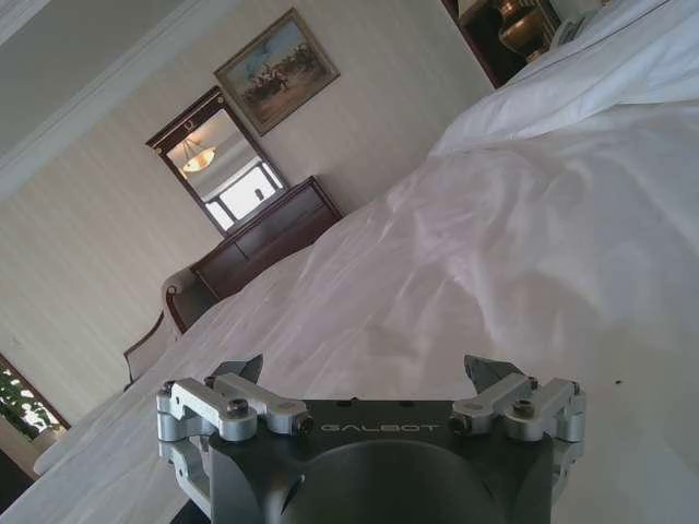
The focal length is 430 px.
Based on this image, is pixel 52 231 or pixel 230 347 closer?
pixel 230 347

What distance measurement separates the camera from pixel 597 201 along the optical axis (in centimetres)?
33.1

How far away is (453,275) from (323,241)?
0.854m

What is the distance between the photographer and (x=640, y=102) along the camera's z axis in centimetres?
49.8

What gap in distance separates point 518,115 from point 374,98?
2758 millimetres

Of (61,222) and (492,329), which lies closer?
(492,329)

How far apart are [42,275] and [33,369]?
0.900 metres

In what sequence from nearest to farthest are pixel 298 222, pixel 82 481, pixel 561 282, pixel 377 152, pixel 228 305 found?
pixel 561 282, pixel 82 481, pixel 228 305, pixel 298 222, pixel 377 152

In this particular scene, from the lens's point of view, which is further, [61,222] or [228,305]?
[61,222]

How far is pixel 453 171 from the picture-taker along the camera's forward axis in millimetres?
858

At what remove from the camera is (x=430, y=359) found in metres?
0.326

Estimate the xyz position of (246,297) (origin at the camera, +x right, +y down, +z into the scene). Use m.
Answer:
(-0.292, 0.094, 1.269)

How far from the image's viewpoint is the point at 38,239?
363.8 cm

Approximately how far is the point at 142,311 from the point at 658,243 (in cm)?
405.6

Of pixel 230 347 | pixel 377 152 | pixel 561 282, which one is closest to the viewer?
pixel 561 282

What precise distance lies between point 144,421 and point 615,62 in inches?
35.44

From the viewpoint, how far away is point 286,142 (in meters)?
3.486

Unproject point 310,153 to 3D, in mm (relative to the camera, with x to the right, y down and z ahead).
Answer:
(-280, -923, 3503)

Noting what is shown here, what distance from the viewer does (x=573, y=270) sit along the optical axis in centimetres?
28.6

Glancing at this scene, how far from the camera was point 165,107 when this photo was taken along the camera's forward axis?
3.426 m

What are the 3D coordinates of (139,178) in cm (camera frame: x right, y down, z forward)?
(-170.9, -72.9, 353.9)

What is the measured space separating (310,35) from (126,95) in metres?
1.550

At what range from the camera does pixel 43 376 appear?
3.882 metres
